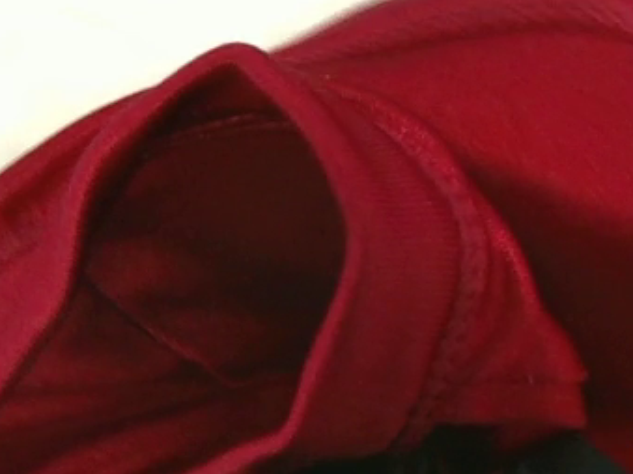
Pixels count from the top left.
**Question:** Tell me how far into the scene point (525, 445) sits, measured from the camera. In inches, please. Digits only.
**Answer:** 3.7

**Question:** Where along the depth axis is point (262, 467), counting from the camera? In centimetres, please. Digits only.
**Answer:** 9.0

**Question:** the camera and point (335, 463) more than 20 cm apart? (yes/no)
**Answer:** no

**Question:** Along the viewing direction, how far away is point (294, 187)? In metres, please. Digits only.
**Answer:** 0.110

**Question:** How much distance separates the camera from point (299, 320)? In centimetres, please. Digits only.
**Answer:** 11.5

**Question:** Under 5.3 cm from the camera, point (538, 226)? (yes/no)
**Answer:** no

